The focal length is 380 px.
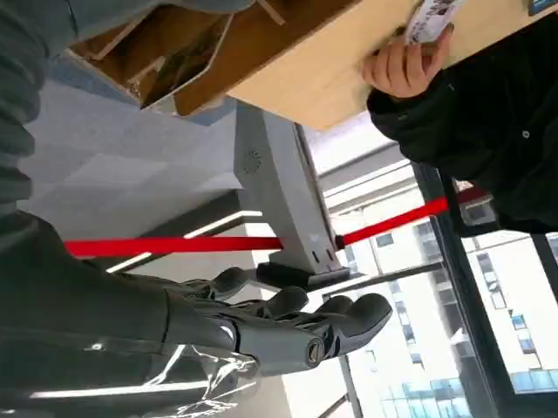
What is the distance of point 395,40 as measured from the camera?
1.577 ft

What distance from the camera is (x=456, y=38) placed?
20.17 inches

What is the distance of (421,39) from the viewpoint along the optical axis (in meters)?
0.482

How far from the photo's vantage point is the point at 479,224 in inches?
39.25

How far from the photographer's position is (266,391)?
10.301ft

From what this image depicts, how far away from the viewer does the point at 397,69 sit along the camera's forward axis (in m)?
0.482
